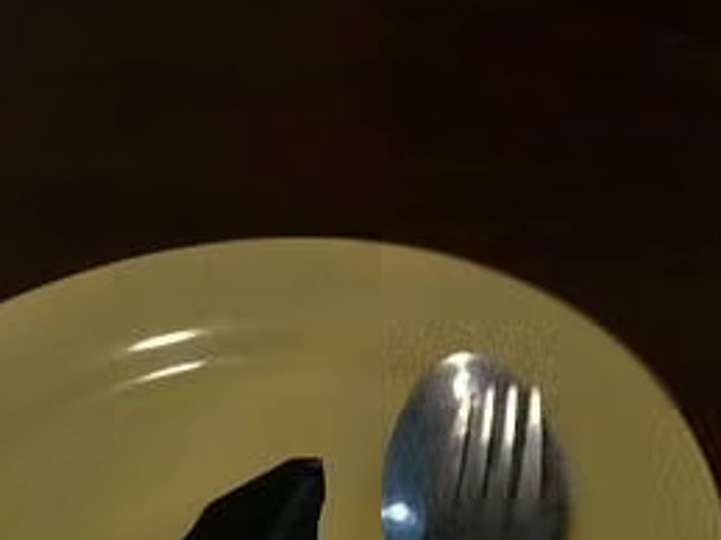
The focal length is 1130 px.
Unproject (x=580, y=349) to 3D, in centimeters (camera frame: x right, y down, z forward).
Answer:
(4.9, 1.8, 24.6)

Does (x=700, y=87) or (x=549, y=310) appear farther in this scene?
(x=700, y=87)

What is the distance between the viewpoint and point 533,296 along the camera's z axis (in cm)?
26.0

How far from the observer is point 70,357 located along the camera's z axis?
10.76 inches

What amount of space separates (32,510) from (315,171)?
0.156 m

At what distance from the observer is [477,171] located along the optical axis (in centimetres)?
35.1

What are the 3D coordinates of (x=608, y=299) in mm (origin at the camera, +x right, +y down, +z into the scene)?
(65, 8, 286)

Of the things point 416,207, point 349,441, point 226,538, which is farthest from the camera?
point 416,207

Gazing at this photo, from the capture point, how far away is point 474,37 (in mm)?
429

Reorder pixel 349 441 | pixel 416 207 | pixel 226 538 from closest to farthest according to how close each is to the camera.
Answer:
pixel 226 538 → pixel 349 441 → pixel 416 207

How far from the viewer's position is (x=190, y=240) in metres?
0.339

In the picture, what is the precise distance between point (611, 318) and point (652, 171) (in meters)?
0.077

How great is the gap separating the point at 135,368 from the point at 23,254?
0.086 meters

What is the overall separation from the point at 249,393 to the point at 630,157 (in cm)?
15.2

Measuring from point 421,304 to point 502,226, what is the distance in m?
0.067

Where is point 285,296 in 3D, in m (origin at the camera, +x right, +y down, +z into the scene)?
(-0.018, 0.007, 0.278)

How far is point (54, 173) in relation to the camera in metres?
0.378

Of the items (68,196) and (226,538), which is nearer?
(226,538)

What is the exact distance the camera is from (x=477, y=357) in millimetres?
246

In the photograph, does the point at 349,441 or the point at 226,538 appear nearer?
the point at 226,538

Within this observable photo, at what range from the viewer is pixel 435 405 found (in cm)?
23.8

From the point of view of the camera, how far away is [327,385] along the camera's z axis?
0.844 ft

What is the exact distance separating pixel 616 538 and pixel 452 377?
0.177ft
